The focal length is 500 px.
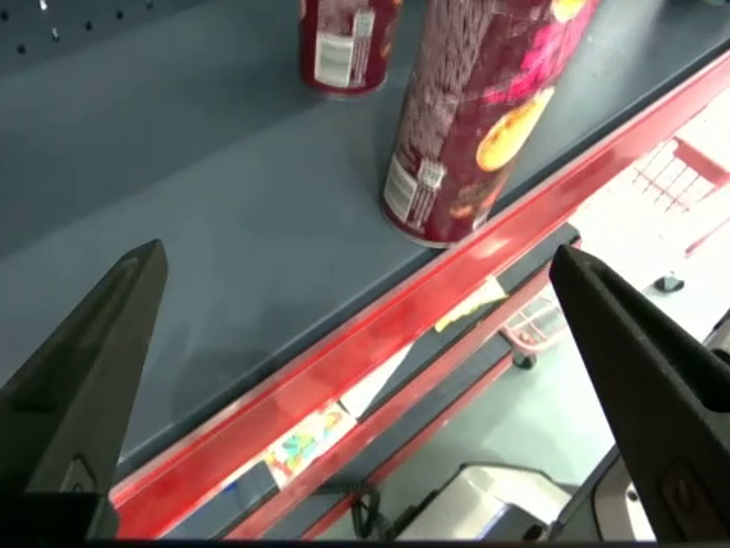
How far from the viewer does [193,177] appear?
306 mm

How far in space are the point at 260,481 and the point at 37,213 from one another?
1.398 feet

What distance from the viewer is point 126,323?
0.10 m

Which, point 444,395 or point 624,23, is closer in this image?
point 624,23

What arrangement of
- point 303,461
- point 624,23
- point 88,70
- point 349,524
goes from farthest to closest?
point 349,524
point 303,461
point 624,23
point 88,70

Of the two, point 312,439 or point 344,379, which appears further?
point 312,439

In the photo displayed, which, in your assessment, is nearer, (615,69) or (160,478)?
(160,478)

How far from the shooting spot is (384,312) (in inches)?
11.03

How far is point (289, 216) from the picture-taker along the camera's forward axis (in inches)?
11.75

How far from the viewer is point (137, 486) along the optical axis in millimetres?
212

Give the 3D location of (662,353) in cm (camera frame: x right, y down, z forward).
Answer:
(5.8, 1.6, 10.1)

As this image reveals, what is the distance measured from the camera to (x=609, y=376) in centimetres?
10.9

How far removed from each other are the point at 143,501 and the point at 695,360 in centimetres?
21.8

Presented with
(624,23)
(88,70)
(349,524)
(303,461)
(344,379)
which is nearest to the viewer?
(344,379)

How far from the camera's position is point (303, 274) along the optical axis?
27.7 centimetres

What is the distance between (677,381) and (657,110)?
38.8cm

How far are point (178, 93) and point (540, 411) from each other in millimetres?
1203

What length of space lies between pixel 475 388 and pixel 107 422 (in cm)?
120.8

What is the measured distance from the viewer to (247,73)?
362mm

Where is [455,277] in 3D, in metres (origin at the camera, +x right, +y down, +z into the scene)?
(0.054, 0.003, 0.309)

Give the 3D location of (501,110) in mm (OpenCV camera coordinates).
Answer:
(59, -72, 226)

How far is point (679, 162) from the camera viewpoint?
0.75 metres

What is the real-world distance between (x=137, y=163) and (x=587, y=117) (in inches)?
12.35
